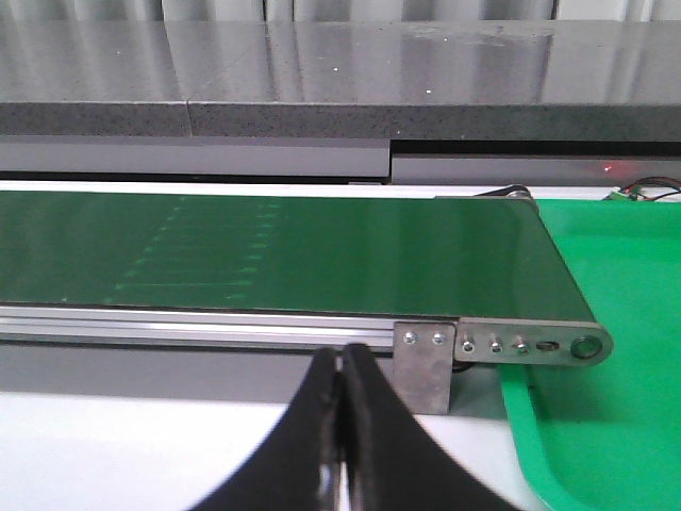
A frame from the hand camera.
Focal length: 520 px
**Fingertips to the green conveyor belt at (348, 256): how far? In millimetres, please.**
230mm

**Find the gripper displacement, left-right and up-down in the camera view, that aligns it with the green tray at (597, 430). In millimetres, please.**
right: 144mm; down: 132mm

**Question for the scene: gripper goes 300mm ahead in its facing direction — is the green tray at (597, 430) still beyond it?**
no

